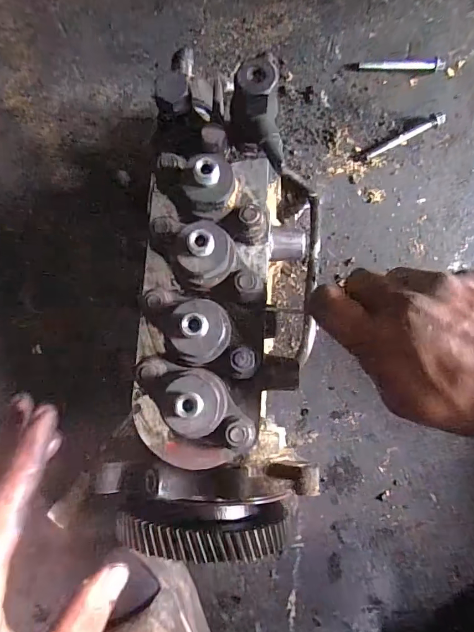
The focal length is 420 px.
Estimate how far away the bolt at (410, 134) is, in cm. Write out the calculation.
Edge pixels: (364, 156), (445, 115)
Actual size ≈ 10.2 cm
Size in pixels = √((445 - 364)² + (156 - 115)²) = 91 px
Depth = focal length × actual size / size in pixels = 420 × 10.2 / 91 = 47.1 cm
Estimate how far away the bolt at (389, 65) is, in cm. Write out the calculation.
Edge pixels: (345, 68), (445, 63)
Actual size ≈ 11.2 cm
Size in pixels = √((445 - 345)² + (68 - 63)²) = 100 px
Depth = focal length × actual size / size in pixels = 420 × 11.2 / 100 = 47.0 cm
